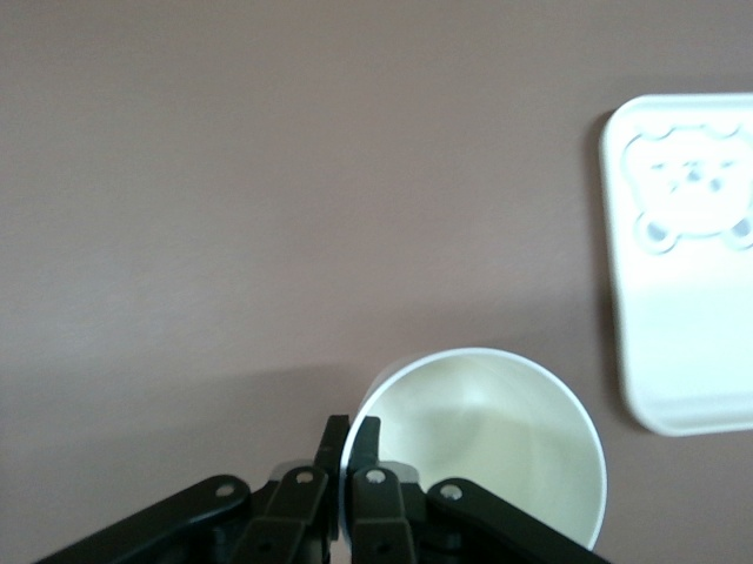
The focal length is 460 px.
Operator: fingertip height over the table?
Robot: Approximately 11.9 cm
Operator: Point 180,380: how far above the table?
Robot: Approximately 0.0 cm
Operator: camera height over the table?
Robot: Approximately 28.7 cm
